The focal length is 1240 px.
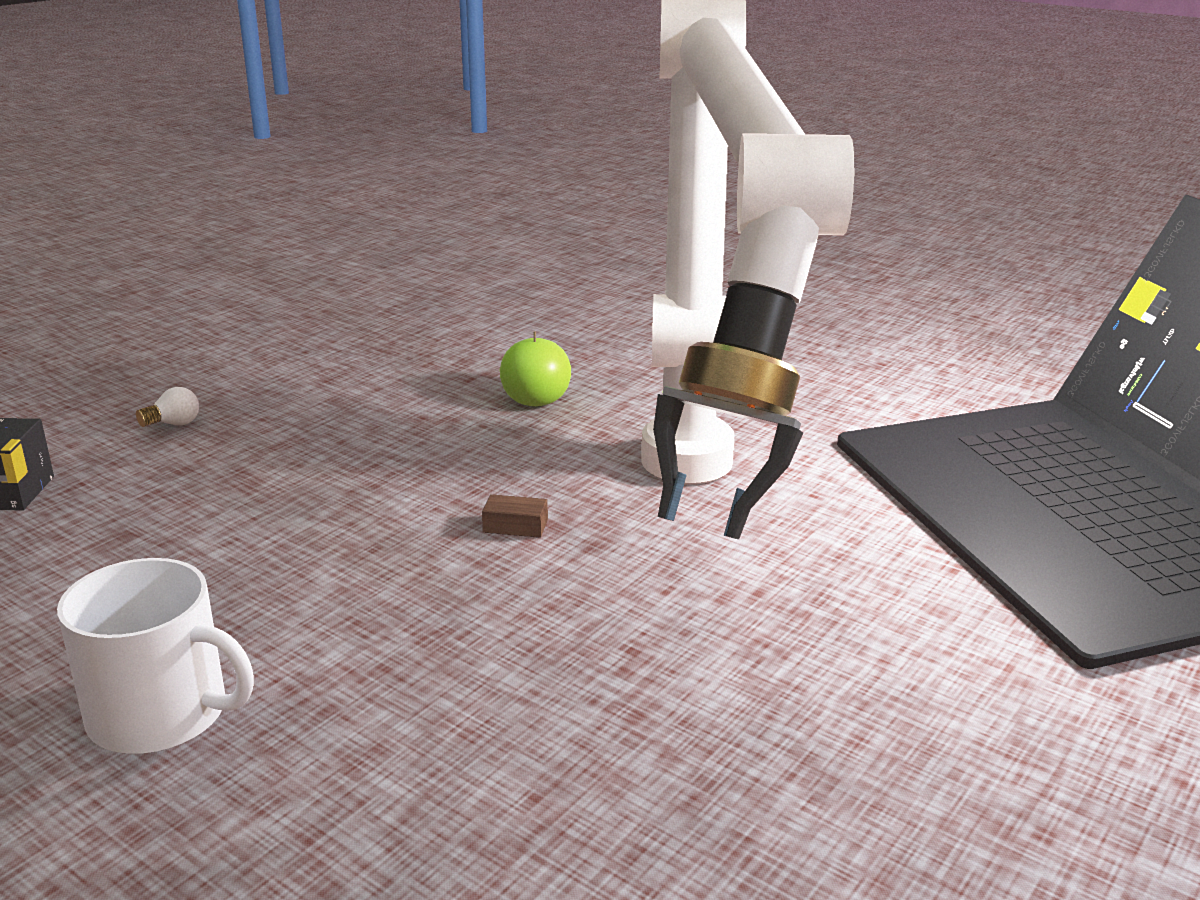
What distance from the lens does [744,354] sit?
73.6 centimetres

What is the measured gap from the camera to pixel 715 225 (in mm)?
1000

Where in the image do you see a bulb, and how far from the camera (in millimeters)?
(170, 408), 1134 millimeters

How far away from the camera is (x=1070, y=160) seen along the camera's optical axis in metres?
2.053

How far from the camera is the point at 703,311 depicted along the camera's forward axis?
100.7 cm

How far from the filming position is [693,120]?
982 mm

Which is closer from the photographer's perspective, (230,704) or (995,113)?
(230,704)

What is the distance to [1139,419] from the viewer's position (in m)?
1.099

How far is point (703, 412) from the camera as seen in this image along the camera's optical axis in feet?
3.430

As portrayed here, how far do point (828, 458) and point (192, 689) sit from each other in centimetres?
58.7

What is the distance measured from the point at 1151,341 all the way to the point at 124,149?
5.495ft

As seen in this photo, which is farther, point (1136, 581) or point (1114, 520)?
point (1114, 520)

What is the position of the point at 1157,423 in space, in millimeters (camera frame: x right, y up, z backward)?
(487, 23, -1082)

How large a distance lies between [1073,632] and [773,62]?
2.233 meters

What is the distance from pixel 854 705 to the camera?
79.9cm

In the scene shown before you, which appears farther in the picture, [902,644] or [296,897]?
[902,644]

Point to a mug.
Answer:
(152, 666)

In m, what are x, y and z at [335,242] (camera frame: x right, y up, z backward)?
(-0.352, 0.276, -1.647)

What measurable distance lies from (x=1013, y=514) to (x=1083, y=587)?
0.107 m
